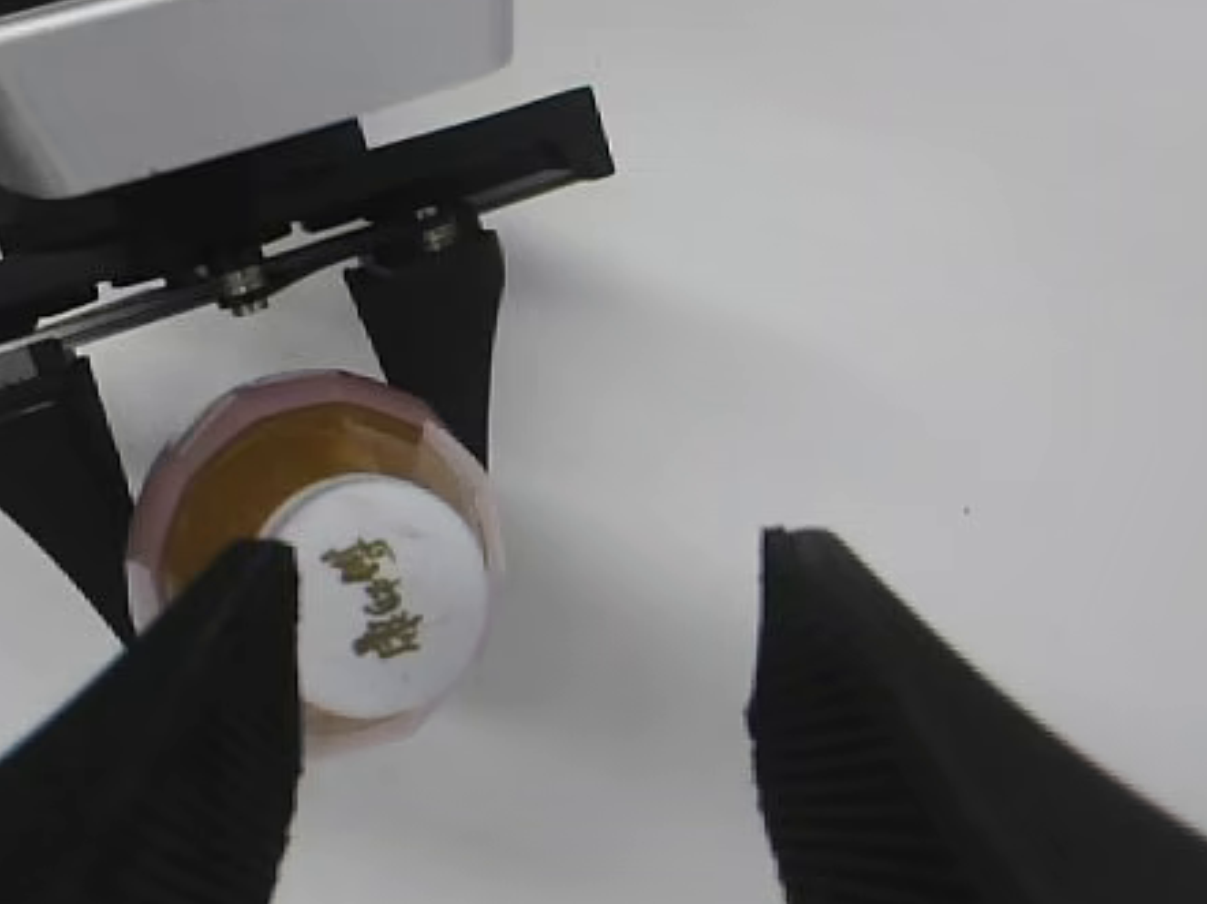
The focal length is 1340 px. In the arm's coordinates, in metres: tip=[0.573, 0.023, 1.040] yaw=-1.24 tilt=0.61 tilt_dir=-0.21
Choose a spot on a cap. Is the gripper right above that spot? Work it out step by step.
Cap: pixel (378, 610)
Going straight down, the gripper lands at: (411, 589)
Error right in the image ≈ -0.004 m
Error up in the image ≈ -0.003 m
Image right, in the arm's axes = (cos(yaw), sin(yaw)) = (cos(-1.24), sin(-1.24)) = (0.325, -0.946)
Image up, in the arm's axes = (-sin(yaw), cos(yaw)) = (0.946, 0.325)
Move = error right × image right + error up × image up = -0.004 × (0.325, -0.946) + (-0.003) × (0.946, 0.325) = (-0.004, 0.003) m
Goal = tip + move = (0.573, 0.023) + (-0.004, 0.003) = (0.569, 0.026) m
Length of the move = √((-0.004)² + 0.003²) = 0.005 m
Lined up (within 0.02 m)? 0.005 < 0.02, so yes
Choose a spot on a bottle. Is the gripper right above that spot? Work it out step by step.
Bottle: pixel (217, 492)
Going straight down, the gripper lands at: (411, 589)
Error right in the image ≈ -0.017 m
Error up in the image ≈ 0.011 m
Image right, in the arm's axes = (cos(yaw), sin(yaw)) = (cos(-1.24), sin(-1.24)) = (0.325, -0.946)
Image up, in the arm's axes = (-sin(yaw), cos(yaw)) = (0.946, 0.325)
Move = error right × image right + error up × image up = -0.017 × (0.325, -0.946) + 0.011 × (0.946, 0.325) = (0.005, 0.020) m
Goal = tip + move = (0.573, 0.023) + (0.005, 0.020) = (0.578, 0.043) m
Length of the move = √(0.005² + 0.020²) = 0.021 m
Lined up (within 0.02 m)? 0.021 ≥ 0.02, so no
